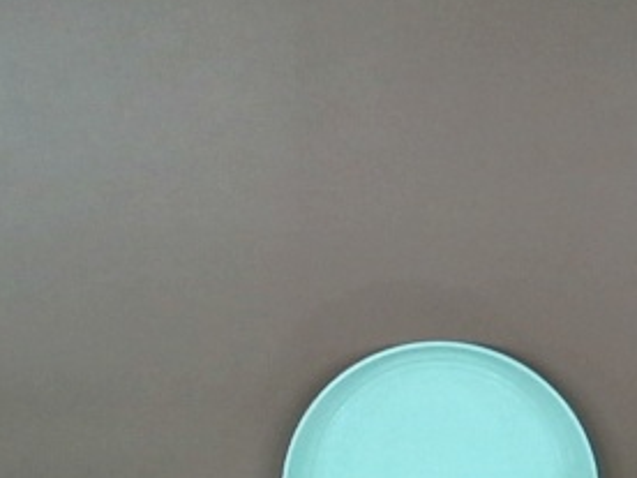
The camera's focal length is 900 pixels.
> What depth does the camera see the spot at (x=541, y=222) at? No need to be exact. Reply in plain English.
Estimated at 0.55 m.
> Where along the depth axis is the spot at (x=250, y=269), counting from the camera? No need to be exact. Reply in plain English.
The depth is 0.59 m.
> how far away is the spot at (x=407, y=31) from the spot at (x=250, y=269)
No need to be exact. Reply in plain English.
Around 0.18 m, point to point.
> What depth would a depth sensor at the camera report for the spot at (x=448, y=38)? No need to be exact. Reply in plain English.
It's roughly 0.56 m from the lens.
